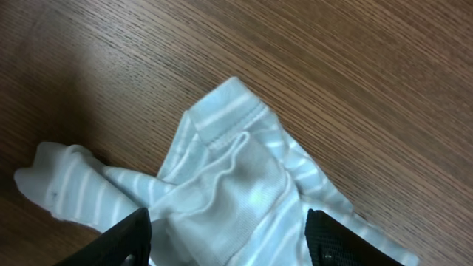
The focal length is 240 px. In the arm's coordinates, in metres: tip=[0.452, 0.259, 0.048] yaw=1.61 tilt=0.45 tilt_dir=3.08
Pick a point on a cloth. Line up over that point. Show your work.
Cloth: pixel (232, 193)
Going straight down, the gripper lands at: (230, 195)
Offset right in the image ≈ 0.001 m
Offset up in the image ≈ 0.001 m
Image right, in the arm's axes = (cos(yaw), sin(yaw)) = (cos(1.61), sin(1.61)) = (-0.039, 0.999)
Image up, in the arm's axes = (-sin(yaw), cos(yaw)) = (-0.999, -0.039)
Move = offset right * image right + offset up * image up = 0.001 * (-0.039, 0.999) + 0.001 * (-0.999, -0.039) = (-0.001, 0.001) m
New position = tip + move = (0.452, 0.259) + (-0.001, 0.001) = (0.451, 0.260) m
Length of the move = sqrt((-0.001)^2 + 0.001^2) = 0.001 m
Lined up to begin with (within 0.02 m)? 0.001 < 0.02, so yes
